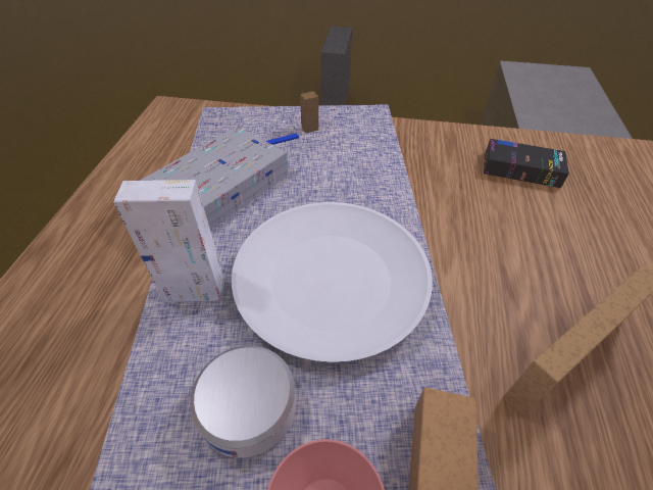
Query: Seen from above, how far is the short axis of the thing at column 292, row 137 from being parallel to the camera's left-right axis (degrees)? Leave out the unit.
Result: 64
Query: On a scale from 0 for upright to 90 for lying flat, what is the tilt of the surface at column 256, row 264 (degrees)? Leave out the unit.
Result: 66
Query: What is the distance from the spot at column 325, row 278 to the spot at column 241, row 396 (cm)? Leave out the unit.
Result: 16.2
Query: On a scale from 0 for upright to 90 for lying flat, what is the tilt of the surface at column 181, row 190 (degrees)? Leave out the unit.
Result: 90
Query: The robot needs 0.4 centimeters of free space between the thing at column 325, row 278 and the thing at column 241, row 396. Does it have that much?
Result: Yes.
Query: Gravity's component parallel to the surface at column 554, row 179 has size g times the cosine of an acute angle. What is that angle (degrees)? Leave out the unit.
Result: 0
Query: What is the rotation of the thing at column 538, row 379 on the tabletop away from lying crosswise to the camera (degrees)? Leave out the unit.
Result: 36
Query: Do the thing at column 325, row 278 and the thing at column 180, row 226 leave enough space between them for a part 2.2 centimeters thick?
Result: No.
